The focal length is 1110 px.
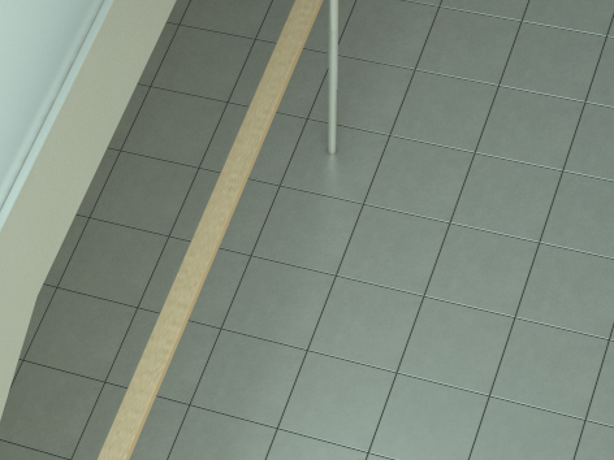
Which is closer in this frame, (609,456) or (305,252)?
(609,456)

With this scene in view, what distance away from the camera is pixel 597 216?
4314mm

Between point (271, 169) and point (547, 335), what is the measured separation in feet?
4.01

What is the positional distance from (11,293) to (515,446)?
2.02 m

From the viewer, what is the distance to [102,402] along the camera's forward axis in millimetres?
3896

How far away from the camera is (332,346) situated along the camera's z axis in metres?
4.01

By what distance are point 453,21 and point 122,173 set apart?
55.7 inches

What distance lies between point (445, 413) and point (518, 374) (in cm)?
29

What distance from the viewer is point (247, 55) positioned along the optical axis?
4.86 meters

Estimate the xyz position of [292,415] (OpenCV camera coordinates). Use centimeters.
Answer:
(-4, 60, 384)

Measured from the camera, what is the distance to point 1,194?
2257mm

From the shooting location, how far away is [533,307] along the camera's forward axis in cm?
408

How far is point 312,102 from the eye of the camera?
4697 mm

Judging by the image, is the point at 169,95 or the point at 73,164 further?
the point at 169,95

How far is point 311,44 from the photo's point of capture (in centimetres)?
488

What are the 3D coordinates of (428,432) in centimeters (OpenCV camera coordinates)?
(42, 65, 379)

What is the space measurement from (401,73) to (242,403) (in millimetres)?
1533

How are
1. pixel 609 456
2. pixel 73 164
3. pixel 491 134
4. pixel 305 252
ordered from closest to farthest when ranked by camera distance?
pixel 73 164 → pixel 609 456 → pixel 305 252 → pixel 491 134

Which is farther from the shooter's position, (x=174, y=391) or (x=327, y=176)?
(x=327, y=176)

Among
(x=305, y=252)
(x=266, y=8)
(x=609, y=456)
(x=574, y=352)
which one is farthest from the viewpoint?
(x=266, y=8)

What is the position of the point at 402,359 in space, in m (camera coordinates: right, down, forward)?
(0.34, 0.43, 3.97)

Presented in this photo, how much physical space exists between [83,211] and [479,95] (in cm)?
155

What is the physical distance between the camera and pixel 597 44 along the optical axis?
4805 mm
